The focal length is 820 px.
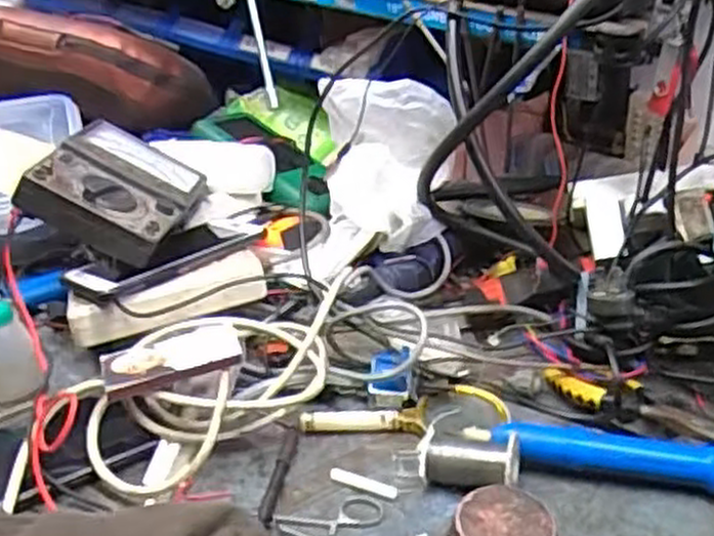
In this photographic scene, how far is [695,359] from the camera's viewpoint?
70.2 centimetres

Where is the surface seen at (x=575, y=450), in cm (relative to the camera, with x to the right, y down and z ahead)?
(15.1, 12.5, 56.1)

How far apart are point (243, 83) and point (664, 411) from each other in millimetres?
723

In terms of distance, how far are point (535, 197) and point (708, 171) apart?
0.651ft

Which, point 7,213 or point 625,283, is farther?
point 7,213

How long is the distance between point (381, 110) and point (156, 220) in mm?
211

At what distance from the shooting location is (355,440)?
23.98 inches

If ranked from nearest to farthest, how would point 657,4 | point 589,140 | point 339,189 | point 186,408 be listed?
point 186,408, point 657,4, point 339,189, point 589,140

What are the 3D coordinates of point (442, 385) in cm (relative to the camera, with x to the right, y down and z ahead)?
(6.8, 9.2, 64.6)

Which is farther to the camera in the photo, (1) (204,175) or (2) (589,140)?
(2) (589,140)

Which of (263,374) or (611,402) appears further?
(263,374)

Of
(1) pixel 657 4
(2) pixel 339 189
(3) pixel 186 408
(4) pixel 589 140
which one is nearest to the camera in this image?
(3) pixel 186 408

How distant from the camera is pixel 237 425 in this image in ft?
1.941

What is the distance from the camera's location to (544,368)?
648 millimetres

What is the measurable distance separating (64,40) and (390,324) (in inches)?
19.04

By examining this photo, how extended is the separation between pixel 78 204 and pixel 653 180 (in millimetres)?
489

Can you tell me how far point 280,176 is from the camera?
0.898 metres

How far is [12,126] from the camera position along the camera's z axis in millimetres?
936

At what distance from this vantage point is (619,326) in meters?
0.624

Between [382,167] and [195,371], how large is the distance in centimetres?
25.7

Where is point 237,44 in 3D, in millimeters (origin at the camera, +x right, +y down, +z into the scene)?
(-148, -280, 1033)

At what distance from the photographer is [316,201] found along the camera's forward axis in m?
0.874

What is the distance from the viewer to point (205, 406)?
22.86 inches
